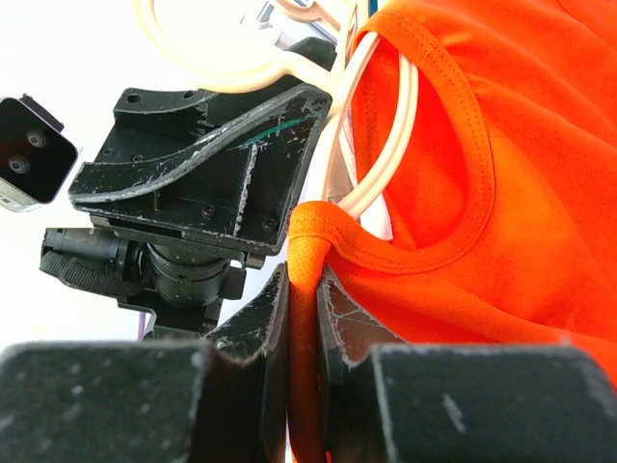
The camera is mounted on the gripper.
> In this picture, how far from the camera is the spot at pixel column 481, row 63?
Somewhere near 20.2 centimeters.
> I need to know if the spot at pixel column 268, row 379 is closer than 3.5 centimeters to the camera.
No
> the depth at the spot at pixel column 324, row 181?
It's roughly 14.4 centimeters from the lens.
